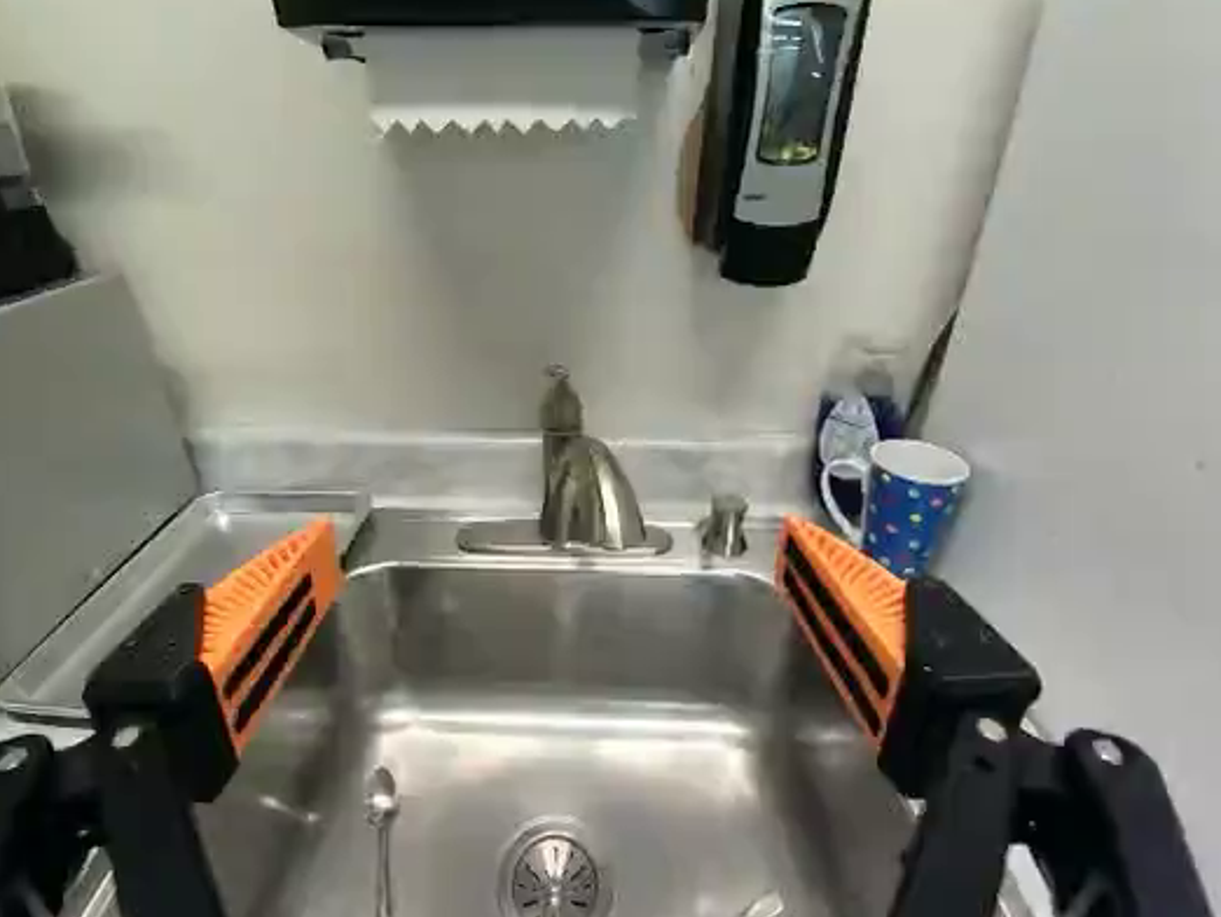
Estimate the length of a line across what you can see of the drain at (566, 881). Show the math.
True size ≈ 10.9 cm
Endpoints: (499, 881), (609, 881)
Size in pixels = 609 - 499 = 110 px
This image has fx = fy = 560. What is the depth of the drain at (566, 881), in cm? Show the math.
Distance = focal length × true size / size in pixels = 560 × 10.9 / 110 = 55.5 cm
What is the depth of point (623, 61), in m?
0.396
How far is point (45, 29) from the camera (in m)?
0.563
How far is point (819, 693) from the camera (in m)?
0.537
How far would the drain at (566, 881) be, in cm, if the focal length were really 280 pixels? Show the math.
Distance = focal length × true size / size in pixels = 280 × 10.9 / 110 = 27.7 cm
